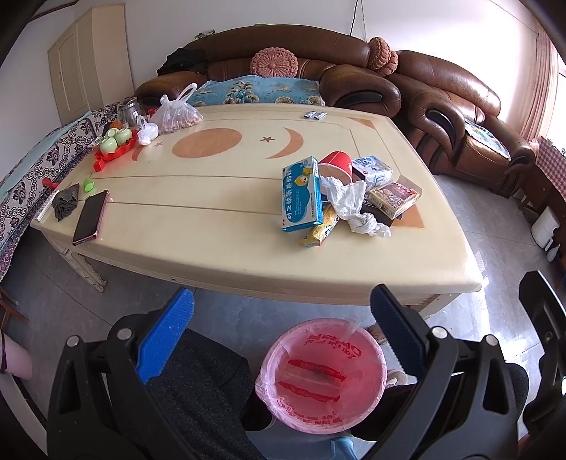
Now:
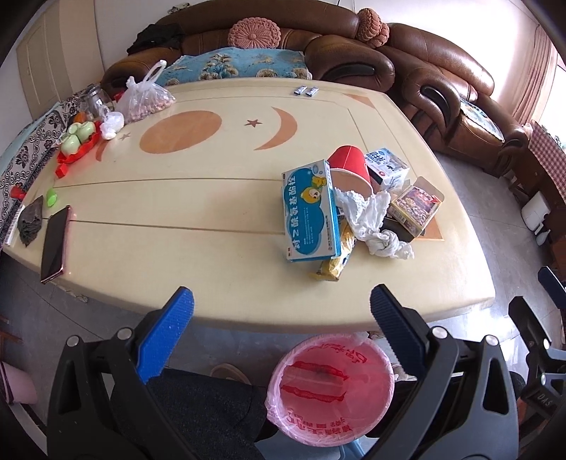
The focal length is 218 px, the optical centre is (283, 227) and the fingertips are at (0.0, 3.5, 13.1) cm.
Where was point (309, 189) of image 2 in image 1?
[300, 176]
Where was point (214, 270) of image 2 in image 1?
[223, 236]
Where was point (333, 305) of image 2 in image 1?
[317, 267]
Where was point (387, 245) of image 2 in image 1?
[365, 222]
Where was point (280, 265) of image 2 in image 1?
[276, 235]
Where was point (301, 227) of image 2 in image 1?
[293, 203]
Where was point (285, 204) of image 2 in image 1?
[283, 189]
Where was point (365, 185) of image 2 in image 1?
[346, 176]
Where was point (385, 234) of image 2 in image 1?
[363, 214]
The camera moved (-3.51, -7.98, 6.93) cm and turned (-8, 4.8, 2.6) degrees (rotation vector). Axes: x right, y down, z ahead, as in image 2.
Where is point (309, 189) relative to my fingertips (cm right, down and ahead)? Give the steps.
Match in image 1: (300, 176)
Lens distortion: small
With the camera's turn undone = (300, 176) rotated by (8, -4.8, -2.6) degrees = (279, 142)
Parallax in y = 142 - 189 = -47 px
Pixels from centre = 142 - 227 = -85 px
Depth = (focal length · move down - pixels from centre · move ahead) / parallax = (218 · (-7.98) - (-85) · 6.93) / (-47) = (-1739.64 - (-589.05)) / (-47) = -1150.59 / (-47) = 24.5 cm
Right of the camera = (x - centre x) · depth / focal length = (309 - 283) · 24.5 / 218 = 2.9 cm
Down from the camera = (y - centre y) · depth / focal length = (189 - 227) · 24.5 / 218 = -4.3 cm
Offset = (right, down, depth) - fingertips = (2.9, -4.3, 24.5) - (0.0, 3.5, 13.1) = (2.9, -7.8, 11.4) cm
If I closed now, would that point be between the fingertips? no
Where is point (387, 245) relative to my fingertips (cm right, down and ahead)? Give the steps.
Match in image 1: (365, 222)
Lens distortion: small
With the camera's turn undone = (365, 222) rotated by (8, -4.8, -2.6) degrees = (345, 189)
Parallax in y = 189 - 245 = -56 px
Pixels from centre = 189 - 227 = -38 px
Depth = (focal length · move down - pixels from centre · move ahead) / parallax = (218 · (-7.98) - (-38) · 6.93) / (-56) = (-1739.64 - (-263.34)) / (-56) = -1476.3 / (-56) = 26.4 cm
Right of the camera ≈ 13.8 cm
Down from the camera ≈ 2.3 cm
Offset = (right, down, depth) - fingertips = (13.8, 2.3, 26.4) - (0.0, 3.5, 13.1) = (13.8, -1.2, 13.3) cm
If I closed now, would that point be between the fingertips? no
